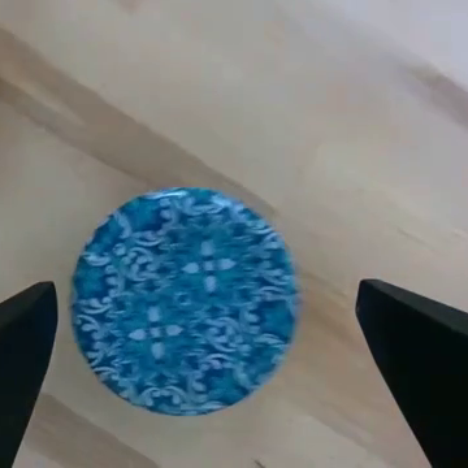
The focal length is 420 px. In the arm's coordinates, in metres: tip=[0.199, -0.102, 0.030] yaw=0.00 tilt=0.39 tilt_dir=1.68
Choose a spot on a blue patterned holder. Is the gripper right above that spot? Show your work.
Blue patterned holder: at (185, 297)
Going straight down, the gripper lands at: (219, 304)
Error right in the picture ≈ -0.009 m
Error up in the picture ≈ 0.002 m
Picture right, in the arm's axes = (cos(yaw), sin(yaw)) = (cos(0.00), sin(0.00)) = (1.000, 0.000)
Picture up, in the arm's axes = (-sin(yaw), cos(yaw)) = (0.000, 1.000)
Move = error right × picture right + error up × picture up = -0.009 × (1.000, 0.000) + 0.002 × (0.000, 1.000) = (-0.009, 0.002) m
New position = tip + move = (0.199, -0.102) + (-0.009, 0.002) = (0.190, -0.100) m
Length of the move = √((-0.009)² + 0.002²) = 0.009 m
Lined up (within 0.02 m)? 0.009 < 0.02, so yes
